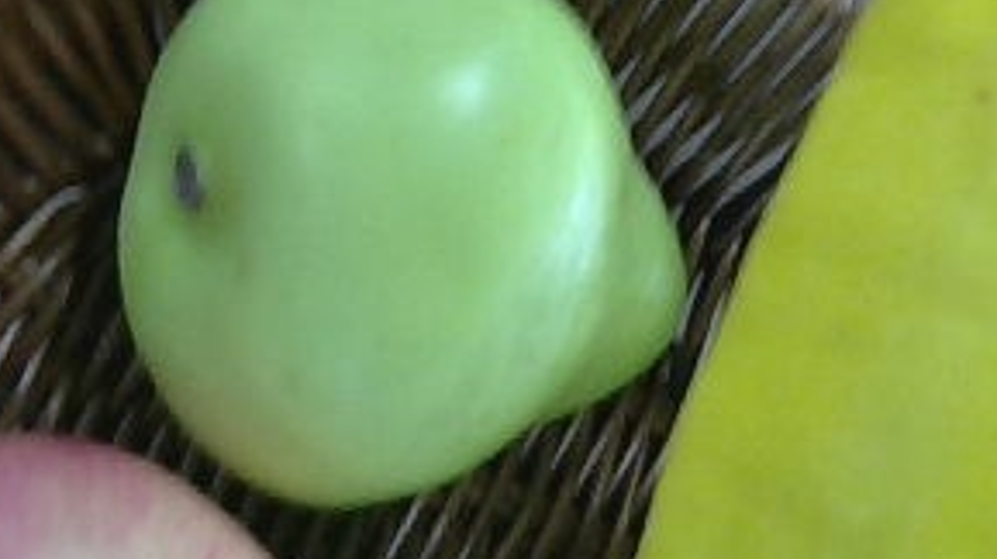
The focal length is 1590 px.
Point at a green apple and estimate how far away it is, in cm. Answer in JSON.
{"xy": [398, 243], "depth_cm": 20.3}
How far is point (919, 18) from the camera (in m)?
0.134
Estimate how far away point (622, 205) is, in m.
0.217
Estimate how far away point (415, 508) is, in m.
0.263
